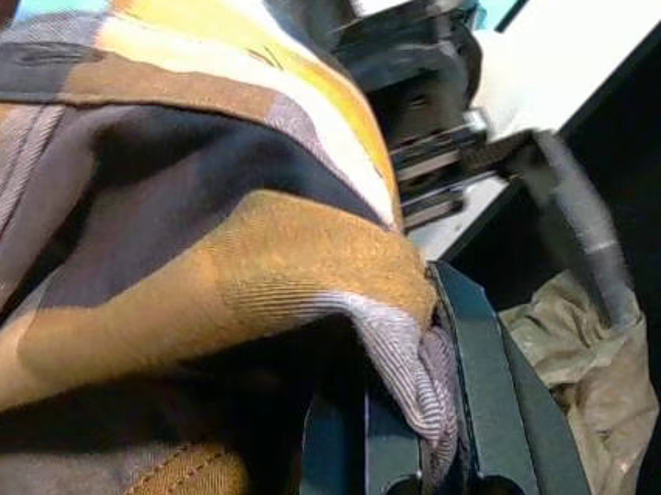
point (494, 430) depth estimate = 7.0cm
point (249, 98) z-depth = 8.8cm
viewer distance to point (83, 452) = 9.7cm
depth reading for point (173, 98) = 8.4cm
point (90, 478) behind point (334, 492) (depth) = 2.8cm
